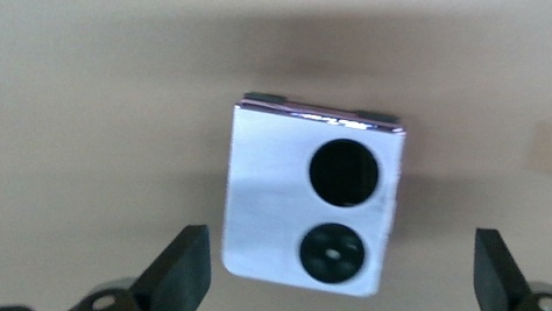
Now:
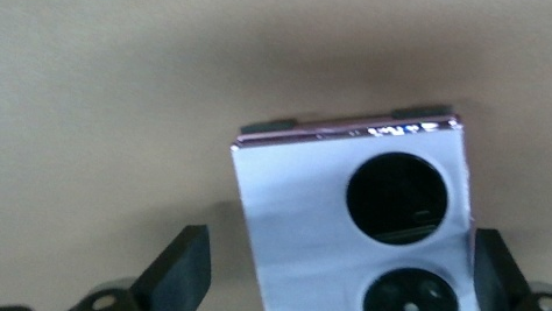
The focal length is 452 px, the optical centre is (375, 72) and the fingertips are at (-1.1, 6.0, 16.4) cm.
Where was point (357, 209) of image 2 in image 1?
[314, 174]
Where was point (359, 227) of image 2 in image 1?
[311, 187]
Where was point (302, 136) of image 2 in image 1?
[288, 112]
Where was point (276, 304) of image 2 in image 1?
[235, 228]
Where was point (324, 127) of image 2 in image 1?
[305, 109]
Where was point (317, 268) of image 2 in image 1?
[273, 209]
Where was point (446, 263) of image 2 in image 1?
[366, 227]
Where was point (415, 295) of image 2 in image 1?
[337, 244]
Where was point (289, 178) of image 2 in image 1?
[272, 139]
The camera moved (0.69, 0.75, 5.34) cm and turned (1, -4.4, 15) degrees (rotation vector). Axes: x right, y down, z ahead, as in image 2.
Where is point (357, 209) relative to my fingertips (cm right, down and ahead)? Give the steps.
In image 1: (314, 174)
Lens distortion: small
Without the rotation = (314, 174) rotated by (-1, 4.4, -15) degrees = (378, 190)
Shift in x = 378 - 357 = 21 px
Pixels from centre = 378 - 375 = 3 px
Depth = (focal length * move right - pixels from centre * move ahead) / shift = (452 * 0.69 - 3 * 5.34) / 21 = (311.88 - 16.02) / 21 = 295.86 / 21 = 14.1 cm
Right of the camera = (x - centre x) * depth / focal length = (357 - 375) * 14.1 / 452 = -0.6 cm
Down from the camera = (y - centre y) * depth / focal length = (209 - 72) * 14.1 / 452 = 4.3 cm
Offset = (right, down, depth) - fingertips = (-0.6, 4.3, 14.1) - (-1.1, 6.0, 16.4) = (0.5, -1.7, -2.3) cm
Between the fingers? no
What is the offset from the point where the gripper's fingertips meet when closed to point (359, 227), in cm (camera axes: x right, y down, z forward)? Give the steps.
In image 1: (311, 187)
Lens distortion: small
Without the rotation = (311, 187) rotated by (-1, 4.4, -15) degrees = (378, 203)
Shift in y = 203 - 227 = -24 px
Pixels from centre = 203 - 72 = 131 px
Depth = (focal length * move down - pixels from centre * move ahead) / shift = (452 * 0.75 - 131 * 5.34) / (-24) = (339 - 699.54) / (-24) = -360.54 / (-24) = 15.0 cm
Right of the camera = (x - centre x) * depth / focal length = (359 - 375) * 15.0 / 452 = -0.5 cm
Down from the camera = (y - centre y) * depth / focal length = (227 - 72) * 15.0 / 452 = 5.1 cm
Offset = (right, down, depth) - fingertips = (-0.5, 5.1, 15.0) - (-1.1, 6.0, 16.4) = (0.6, -0.9, -1.4) cm
Between the fingers? yes
